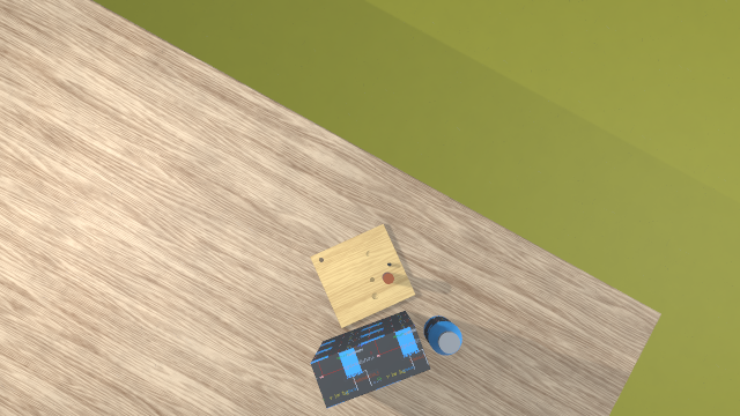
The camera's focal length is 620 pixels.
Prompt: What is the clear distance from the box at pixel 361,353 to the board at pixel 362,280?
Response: 1.0 centimetres

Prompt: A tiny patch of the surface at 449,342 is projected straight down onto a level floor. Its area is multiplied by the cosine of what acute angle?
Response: 0°

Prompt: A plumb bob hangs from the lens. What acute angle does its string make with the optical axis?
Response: 5°

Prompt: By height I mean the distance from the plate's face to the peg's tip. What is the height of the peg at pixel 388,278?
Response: 6.8 centimetres

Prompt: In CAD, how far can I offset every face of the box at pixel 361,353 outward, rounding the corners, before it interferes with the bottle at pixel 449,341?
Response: 1.5 centimetres

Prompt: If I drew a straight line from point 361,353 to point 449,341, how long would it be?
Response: 14.0 centimetres

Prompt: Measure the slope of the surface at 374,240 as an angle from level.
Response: 0°

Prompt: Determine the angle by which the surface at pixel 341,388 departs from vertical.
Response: 90°

